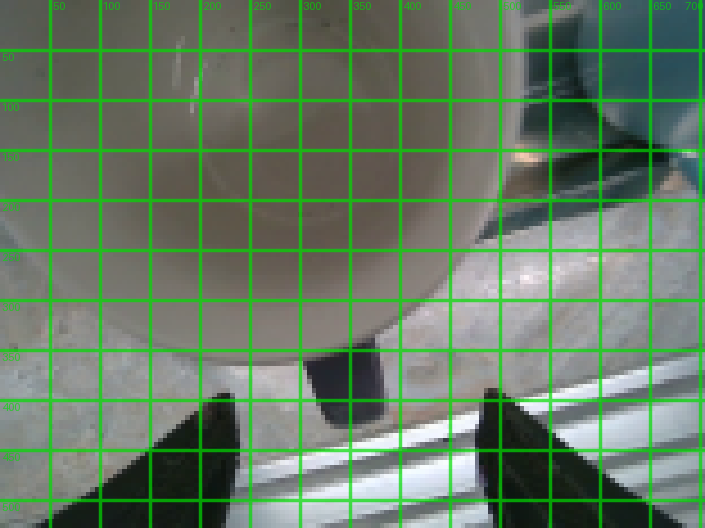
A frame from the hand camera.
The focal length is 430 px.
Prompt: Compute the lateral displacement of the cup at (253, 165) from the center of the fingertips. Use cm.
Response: 3.5cm left, approximately.

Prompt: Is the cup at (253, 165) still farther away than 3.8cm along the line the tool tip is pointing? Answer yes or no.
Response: Yes.

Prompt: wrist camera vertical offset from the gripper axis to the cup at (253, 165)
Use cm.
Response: Should be 3.6cm up.

